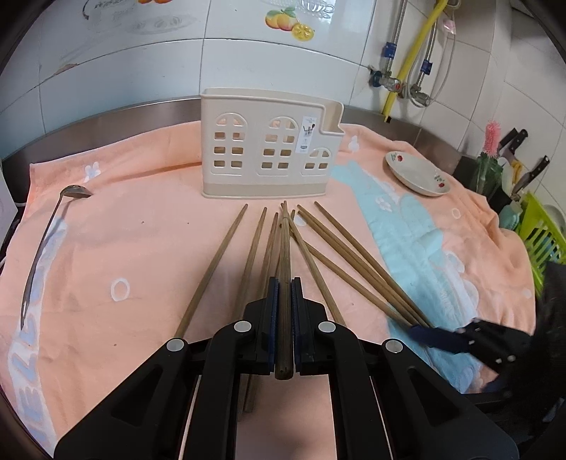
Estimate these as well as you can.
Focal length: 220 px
Q1. In this picture, how far from the camera is the white dish at [417, 173]? Use millimeters.
A1. Looks like 482 mm.

Q2. How much extra depth does the spot at pixel [437, 205] have over the cream utensil holder at [269, 145]? Use millimeters.
A2. Around 147 mm deeper.

Q3. Is it the spot at pixel [184, 197] or the spot at pixel [214, 262] that's farther from the camera?
A3. That would be the spot at pixel [184, 197].

Q4. the depth at the spot at pixel [316, 279]? Use millimeters.
A4. Maybe 223 mm.

Q5. By what amount is the spot at pixel [408, 173] deeper than the spot at pixel [239, 238]? Use millimeters.
A5. The spot at pixel [408, 173] is farther by 228 mm.

